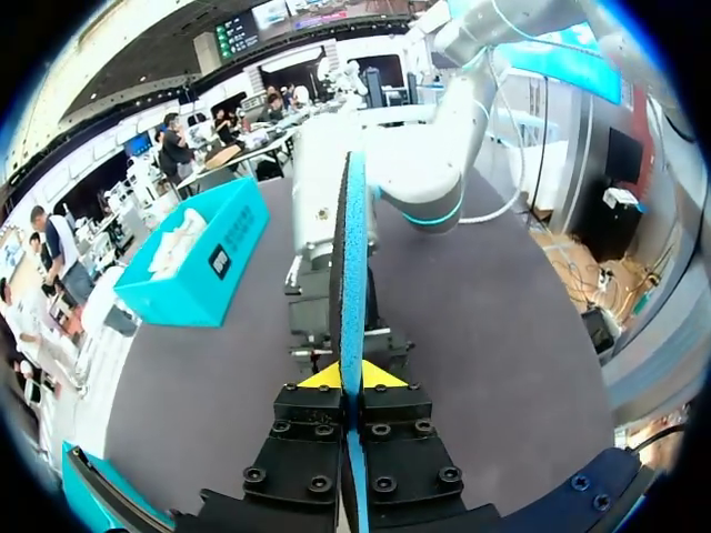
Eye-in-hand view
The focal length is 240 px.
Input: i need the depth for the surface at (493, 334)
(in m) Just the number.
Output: 0.285
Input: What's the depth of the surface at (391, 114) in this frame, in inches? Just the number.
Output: 70.5
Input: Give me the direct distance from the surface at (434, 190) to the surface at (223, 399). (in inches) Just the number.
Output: 15.9
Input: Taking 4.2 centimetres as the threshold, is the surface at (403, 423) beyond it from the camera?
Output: Yep
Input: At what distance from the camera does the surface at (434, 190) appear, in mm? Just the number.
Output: 230
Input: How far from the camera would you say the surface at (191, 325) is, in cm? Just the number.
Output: 39.1
